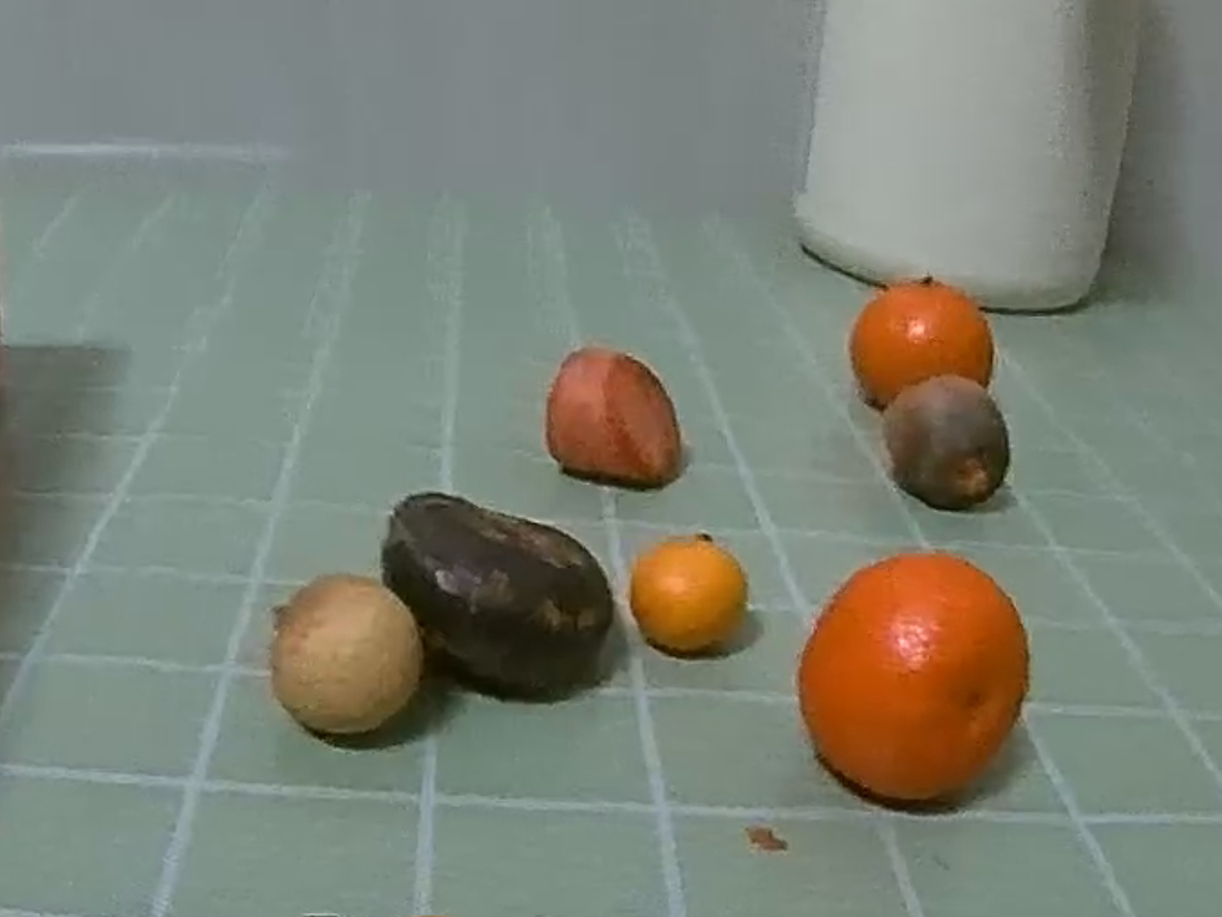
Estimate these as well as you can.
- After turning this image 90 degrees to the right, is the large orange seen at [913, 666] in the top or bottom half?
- Bottom
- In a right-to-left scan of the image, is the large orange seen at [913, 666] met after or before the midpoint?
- Before
